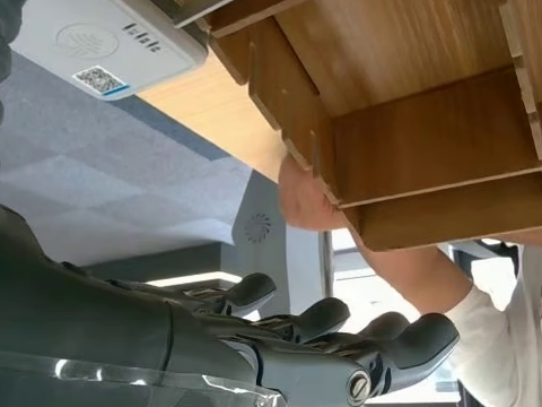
Prompt: If I'm looking through this camera, how far away is the white card reader @ 108,34 in inches?
Response: ~10.6 inches

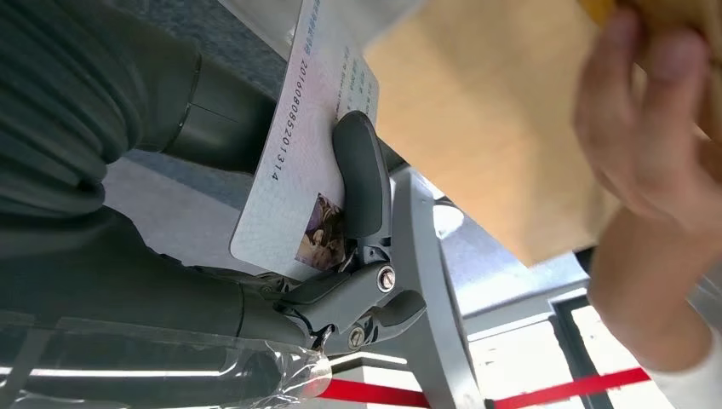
Prompt: If I'm looking through this camera, how far away is the surface at 489,69 in inches?
Response: ~10.3 inches

